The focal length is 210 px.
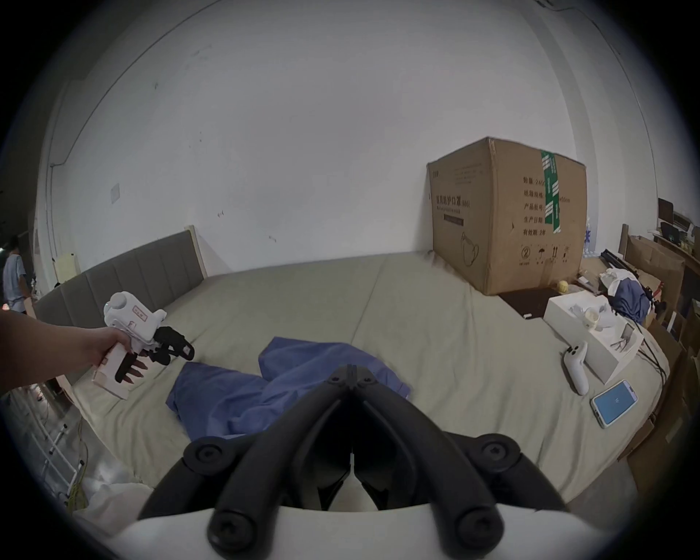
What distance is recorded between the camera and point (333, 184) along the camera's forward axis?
104.5 centimetres

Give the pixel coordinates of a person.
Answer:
[13,273]

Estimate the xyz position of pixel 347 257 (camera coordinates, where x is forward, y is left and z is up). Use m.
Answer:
(1.158, 0.011, 0.126)

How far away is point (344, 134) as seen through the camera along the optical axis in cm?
93.7

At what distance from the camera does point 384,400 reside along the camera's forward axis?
0.242 feet

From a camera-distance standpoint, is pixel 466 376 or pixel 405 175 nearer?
pixel 466 376

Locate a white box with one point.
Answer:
(591, 333)

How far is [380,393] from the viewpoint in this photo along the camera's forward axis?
0.078 meters

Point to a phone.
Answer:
[613, 401]

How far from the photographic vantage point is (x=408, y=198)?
105.6 cm

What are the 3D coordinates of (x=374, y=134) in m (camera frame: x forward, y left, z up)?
(0.931, -0.136, 0.783)

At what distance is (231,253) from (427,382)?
1.311 meters

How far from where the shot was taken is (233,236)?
1.164m

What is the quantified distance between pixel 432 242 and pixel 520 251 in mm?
636

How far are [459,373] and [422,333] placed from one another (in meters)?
0.147

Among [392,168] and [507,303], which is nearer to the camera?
[507,303]

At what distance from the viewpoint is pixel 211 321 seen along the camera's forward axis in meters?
0.630

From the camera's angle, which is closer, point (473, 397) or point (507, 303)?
point (473, 397)

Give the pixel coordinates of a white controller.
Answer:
[575,365]

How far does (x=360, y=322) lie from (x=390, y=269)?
1.362 ft

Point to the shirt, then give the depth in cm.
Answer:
(288, 382), 34.9 cm

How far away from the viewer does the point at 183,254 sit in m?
1.031
